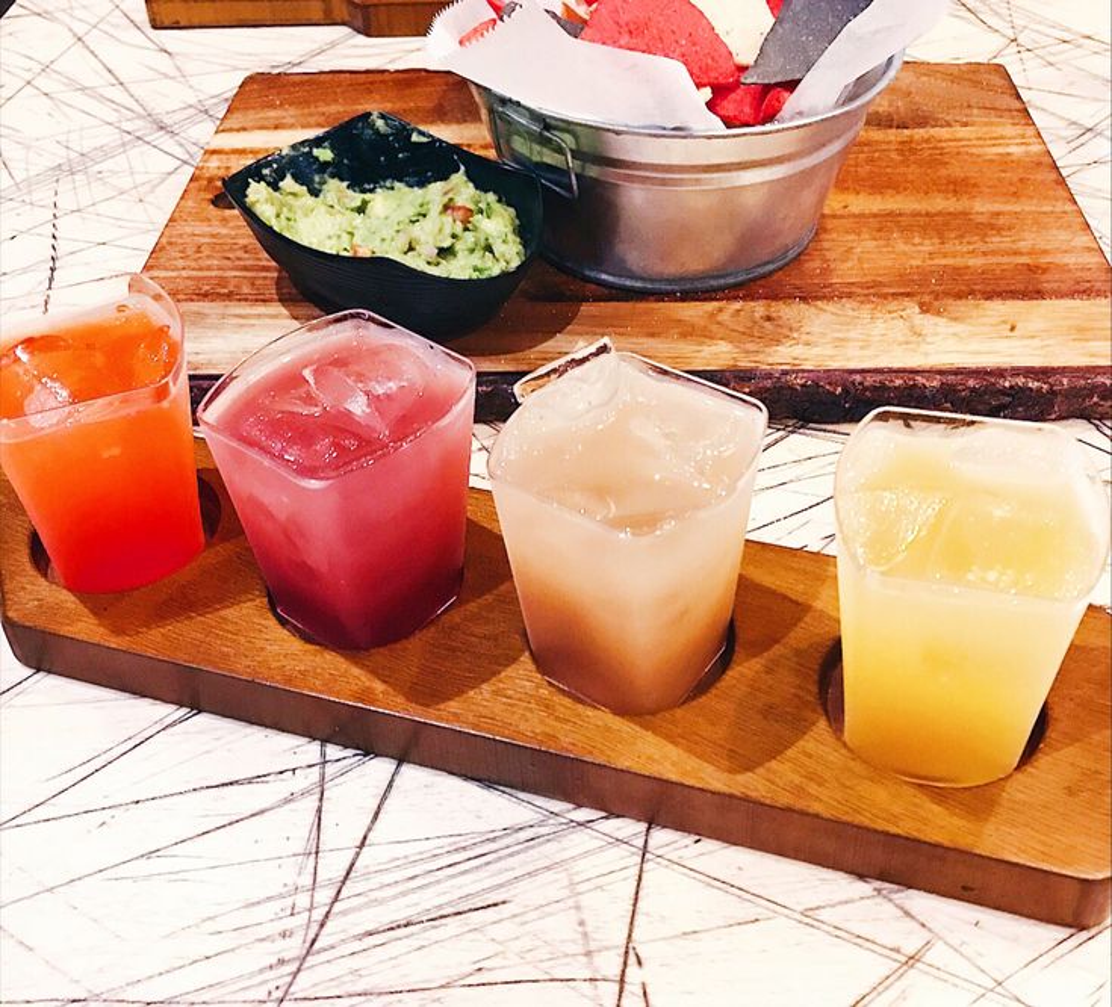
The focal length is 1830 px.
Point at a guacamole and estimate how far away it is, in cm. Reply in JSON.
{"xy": [398, 224], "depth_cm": 60.5}
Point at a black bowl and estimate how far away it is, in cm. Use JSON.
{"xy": [382, 275], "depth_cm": 57.0}
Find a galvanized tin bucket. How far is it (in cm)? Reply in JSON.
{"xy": [678, 189], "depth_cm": 59.6}
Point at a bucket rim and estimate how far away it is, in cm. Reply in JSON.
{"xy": [714, 135], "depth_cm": 57.1}
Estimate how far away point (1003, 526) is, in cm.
42.6
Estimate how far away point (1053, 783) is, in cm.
44.4
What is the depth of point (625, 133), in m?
0.58
